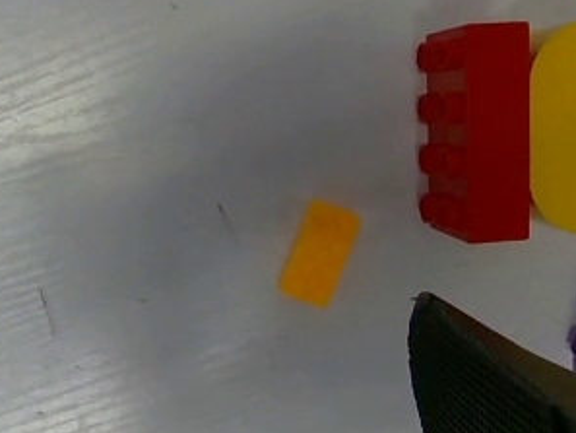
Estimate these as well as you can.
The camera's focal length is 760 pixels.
1. Disregarding distance from the camera, which is smaller: the red brick at pixel <476, 131> or the small orange brick at pixel <319, 251>?
The small orange brick
2. When the small orange brick at pixel <319, 251> is moved to the red brick at pixel <476, 131>, does it go right or left in the photo?
Right
3. To reach the red brick at pixel <476, 131>, which vertical direction in the picture must the small orange brick at pixel <319, 251> travel?
Up
